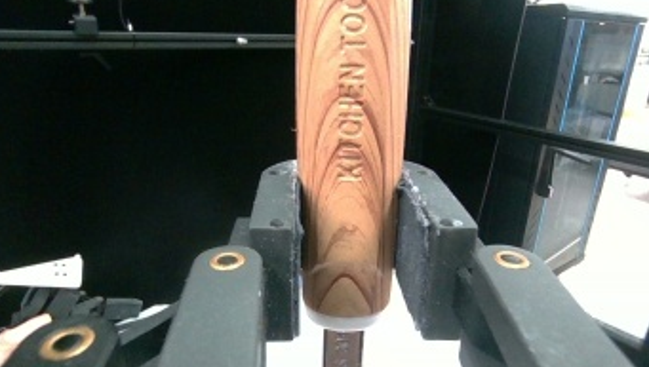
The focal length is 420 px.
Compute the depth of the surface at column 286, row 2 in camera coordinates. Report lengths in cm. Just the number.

127.0

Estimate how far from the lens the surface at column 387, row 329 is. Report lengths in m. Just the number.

0.566

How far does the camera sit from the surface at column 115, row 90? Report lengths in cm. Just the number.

105.3

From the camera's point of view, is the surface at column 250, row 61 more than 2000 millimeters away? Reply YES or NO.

NO.

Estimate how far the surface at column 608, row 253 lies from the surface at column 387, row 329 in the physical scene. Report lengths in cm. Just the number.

214.6

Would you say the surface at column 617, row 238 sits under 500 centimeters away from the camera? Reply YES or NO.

YES.

